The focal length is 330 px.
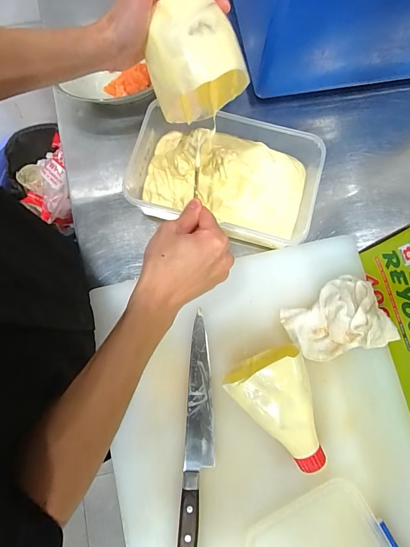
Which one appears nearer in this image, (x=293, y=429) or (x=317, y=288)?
(x=293, y=429)

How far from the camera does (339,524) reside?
0.41 m

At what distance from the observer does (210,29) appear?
0.32m

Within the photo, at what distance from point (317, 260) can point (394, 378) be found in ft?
0.61

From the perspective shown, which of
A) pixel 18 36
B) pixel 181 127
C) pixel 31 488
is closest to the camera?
pixel 31 488

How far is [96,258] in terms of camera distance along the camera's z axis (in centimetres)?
49.7

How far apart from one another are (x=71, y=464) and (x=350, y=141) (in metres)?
0.58

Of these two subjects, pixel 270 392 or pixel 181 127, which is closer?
pixel 270 392

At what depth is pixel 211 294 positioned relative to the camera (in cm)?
47.3

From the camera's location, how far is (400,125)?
55.6 cm

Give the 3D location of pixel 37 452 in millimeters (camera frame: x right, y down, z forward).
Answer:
(-134, 144, 265)

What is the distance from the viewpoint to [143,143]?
0.49m

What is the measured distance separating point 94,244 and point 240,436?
344mm

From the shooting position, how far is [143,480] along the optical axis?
0.42 m

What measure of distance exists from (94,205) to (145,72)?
0.736 feet

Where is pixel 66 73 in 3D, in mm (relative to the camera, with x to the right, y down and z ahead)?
(-145, -208, 346)

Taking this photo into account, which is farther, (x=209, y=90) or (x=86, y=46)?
(x=209, y=90)

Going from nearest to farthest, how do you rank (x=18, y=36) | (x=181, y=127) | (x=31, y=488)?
1. (x=31, y=488)
2. (x=18, y=36)
3. (x=181, y=127)

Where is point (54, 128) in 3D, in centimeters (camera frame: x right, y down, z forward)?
(-47.0, -45.1, 103.3)

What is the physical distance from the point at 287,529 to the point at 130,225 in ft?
1.48

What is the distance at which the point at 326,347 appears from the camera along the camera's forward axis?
451 mm

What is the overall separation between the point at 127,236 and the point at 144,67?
0.890 ft

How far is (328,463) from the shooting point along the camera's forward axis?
41.7 centimetres
